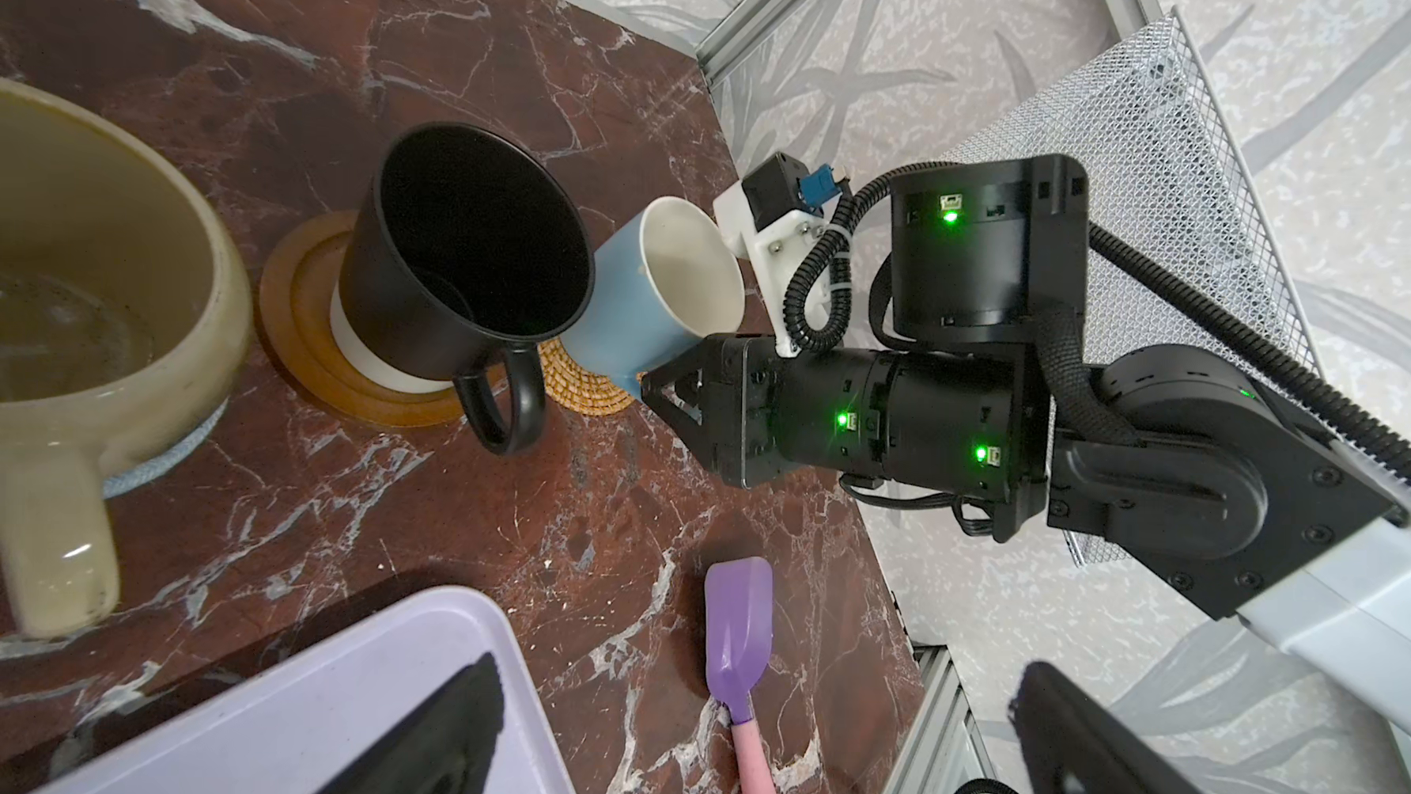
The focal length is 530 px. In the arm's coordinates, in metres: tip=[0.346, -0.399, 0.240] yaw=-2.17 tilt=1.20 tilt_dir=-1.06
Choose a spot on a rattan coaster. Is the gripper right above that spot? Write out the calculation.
Rattan coaster: pixel (582, 393)
Where the gripper would land: (345, 712)
Offset right in the picture ≈ 0.076 m
Offset up in the picture ≈ 0.172 m
Picture right, in the arm's axes = (cos(yaw), sin(yaw)) = (cos(-2.17), sin(-2.17)) = (-0.564, -0.826)
Picture up, in the arm's axes = (-sin(yaw), cos(yaw)) = (0.826, -0.564)
Move = offset right × picture right + offset up × picture up = 0.076 × (-0.564, -0.826) + 0.172 × (0.826, -0.564) = (0.099, -0.160) m
New position = tip + move = (0.346, -0.399) + (0.099, -0.160) = (0.445, -0.559) m
Length of the move = √(0.099² + (-0.160)²) = 0.188 m
Lined up (within 0.02 m)? 0.188 ≥ 0.02, so no
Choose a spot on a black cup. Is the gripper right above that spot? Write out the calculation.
Black cup: pixel (429, 317)
Where the gripper would land: (345, 712)
Offset right in the picture ≈ -0.039 m (as if seen from straight overhead; perspective puts the point's pixel right of the landing spot)
Offset up in the picture ≈ 0.117 m
Picture right, in the arm's axes = (cos(yaw), sin(yaw)) = (cos(-2.17), sin(-2.17)) = (-0.564, -0.826)
Picture up, in the arm's axes = (-sin(yaw), cos(yaw)) = (0.826, -0.564)
Move = offset right × picture right + offset up × picture up = -0.039 × (-0.564, -0.826) + 0.117 × (0.826, -0.564) = (0.119, -0.034) m
New position = tip + move = (0.346, -0.399) + (0.119, -0.034) = (0.465, -0.433) m
Length of the move = √(0.119² + (-0.034)²) = 0.124 m
Lined up (within 0.02 m)? 0.124 ≥ 0.02, so no
